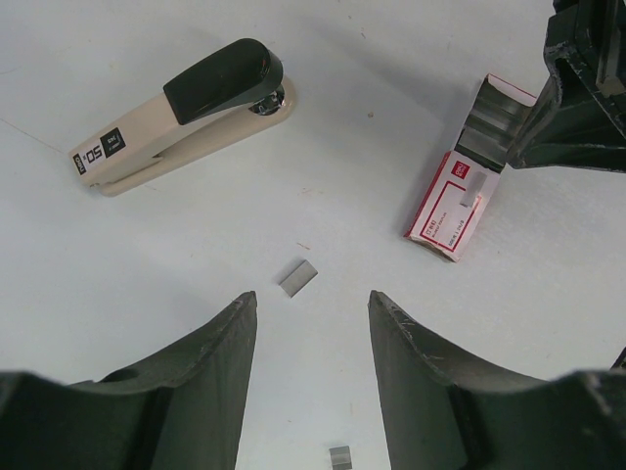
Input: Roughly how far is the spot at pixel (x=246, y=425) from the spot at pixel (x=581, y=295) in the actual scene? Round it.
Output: 25cm
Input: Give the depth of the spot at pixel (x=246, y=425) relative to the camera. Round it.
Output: 27cm
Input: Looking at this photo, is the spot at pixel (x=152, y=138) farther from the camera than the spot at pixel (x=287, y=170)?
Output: nope
